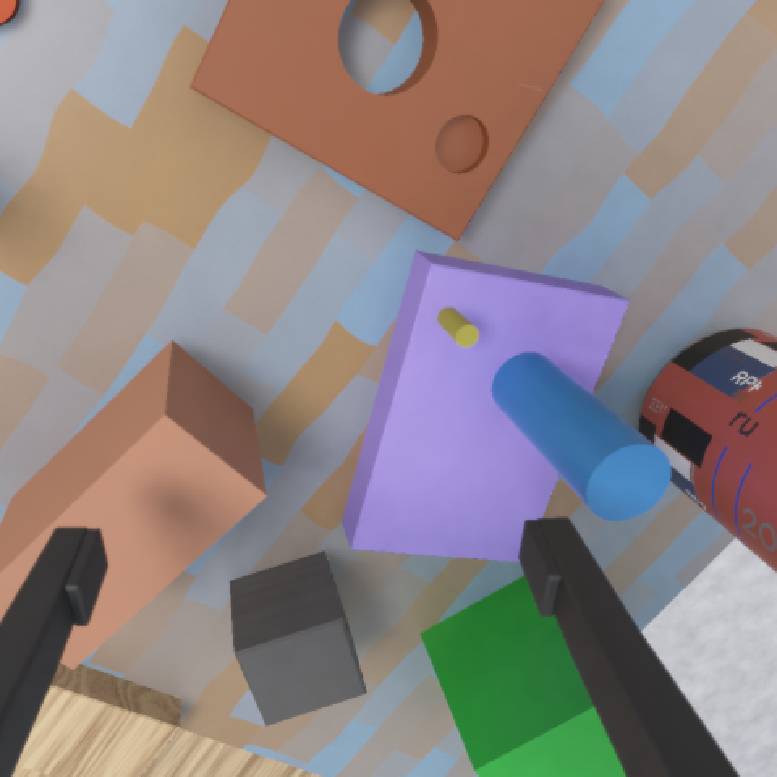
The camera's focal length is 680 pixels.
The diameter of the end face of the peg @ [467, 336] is 6 mm.
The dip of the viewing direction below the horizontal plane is 61°.
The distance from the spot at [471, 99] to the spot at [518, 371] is 68 mm.
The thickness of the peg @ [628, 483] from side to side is 19 mm.
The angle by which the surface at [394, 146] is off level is 0°.
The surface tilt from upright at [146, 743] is 90°.
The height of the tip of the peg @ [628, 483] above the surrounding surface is 51 mm.
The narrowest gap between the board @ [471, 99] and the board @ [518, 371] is 6 mm.
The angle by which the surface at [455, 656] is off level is 90°.
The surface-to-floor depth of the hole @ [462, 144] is 4 mm.
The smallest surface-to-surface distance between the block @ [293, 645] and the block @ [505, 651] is 28 mm.
